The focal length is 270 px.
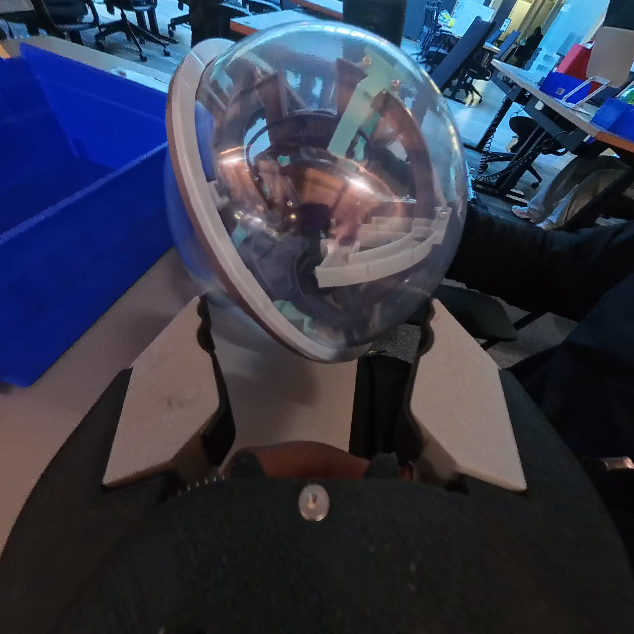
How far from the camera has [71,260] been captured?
0.171 meters

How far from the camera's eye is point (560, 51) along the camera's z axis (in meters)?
4.363

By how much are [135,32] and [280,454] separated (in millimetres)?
4714

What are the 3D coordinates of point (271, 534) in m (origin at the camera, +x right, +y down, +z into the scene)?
(-0.008, 0.037, 0.046)

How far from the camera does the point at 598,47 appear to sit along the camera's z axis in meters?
1.571

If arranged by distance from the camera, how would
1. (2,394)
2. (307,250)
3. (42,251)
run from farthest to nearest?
(2,394), (42,251), (307,250)

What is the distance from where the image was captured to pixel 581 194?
197.7cm

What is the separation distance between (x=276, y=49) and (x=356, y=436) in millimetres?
377

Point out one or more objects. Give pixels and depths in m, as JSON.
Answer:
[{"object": "maze ball", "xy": [319, 185], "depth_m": 0.100}]

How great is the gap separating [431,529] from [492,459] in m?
0.025

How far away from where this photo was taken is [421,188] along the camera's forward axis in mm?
109

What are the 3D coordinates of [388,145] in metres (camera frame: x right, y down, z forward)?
(0.028, -0.068, 0.105)

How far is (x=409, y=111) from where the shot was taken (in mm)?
106

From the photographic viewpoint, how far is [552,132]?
169.2 centimetres

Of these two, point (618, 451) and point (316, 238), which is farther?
point (618, 451)

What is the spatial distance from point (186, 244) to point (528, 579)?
120mm

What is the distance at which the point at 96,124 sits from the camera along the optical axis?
1.002ft

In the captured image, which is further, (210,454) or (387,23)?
(387,23)
